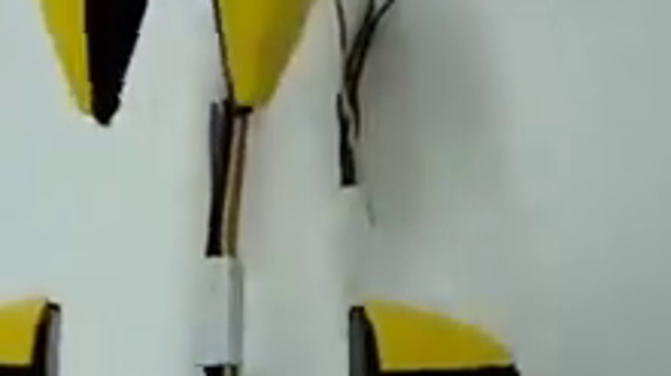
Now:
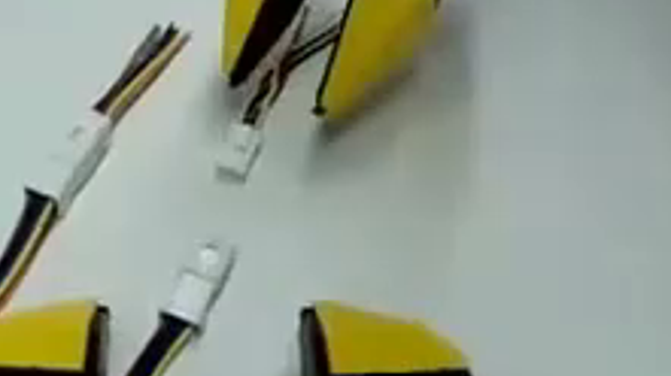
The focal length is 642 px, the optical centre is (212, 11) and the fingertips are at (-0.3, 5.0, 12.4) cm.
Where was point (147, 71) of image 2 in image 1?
[231, 176]
